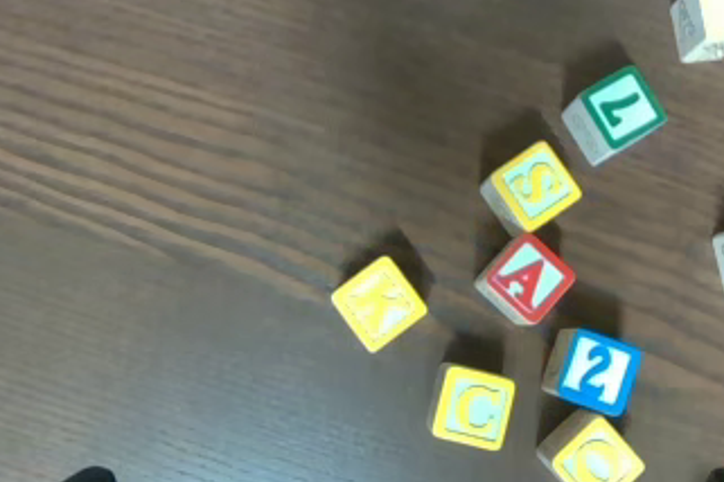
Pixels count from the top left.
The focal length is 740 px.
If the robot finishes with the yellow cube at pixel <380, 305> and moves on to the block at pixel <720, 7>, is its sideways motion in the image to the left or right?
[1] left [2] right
2

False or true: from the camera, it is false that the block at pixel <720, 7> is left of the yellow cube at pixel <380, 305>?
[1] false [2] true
2

